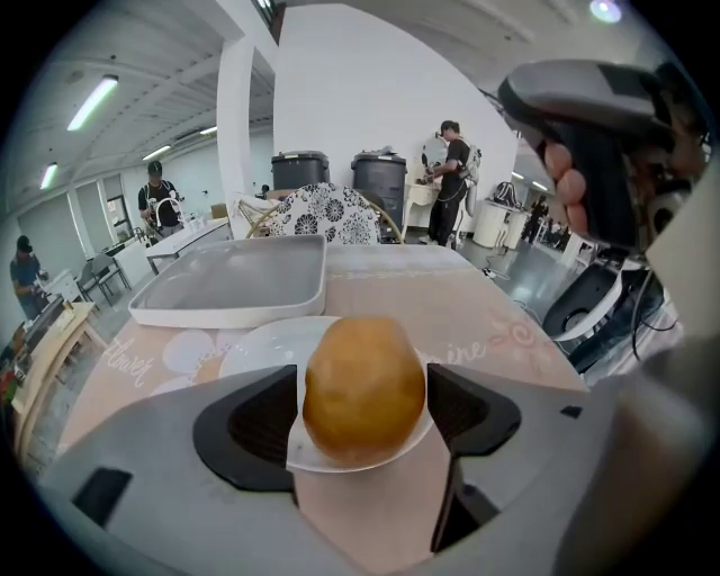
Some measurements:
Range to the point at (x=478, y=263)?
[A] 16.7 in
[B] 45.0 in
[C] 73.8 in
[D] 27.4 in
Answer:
C
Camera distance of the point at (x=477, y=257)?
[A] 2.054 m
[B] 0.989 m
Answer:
A
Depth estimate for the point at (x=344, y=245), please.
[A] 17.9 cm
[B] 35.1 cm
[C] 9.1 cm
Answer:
B
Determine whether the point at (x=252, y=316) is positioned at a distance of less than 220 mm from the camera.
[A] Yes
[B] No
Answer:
A
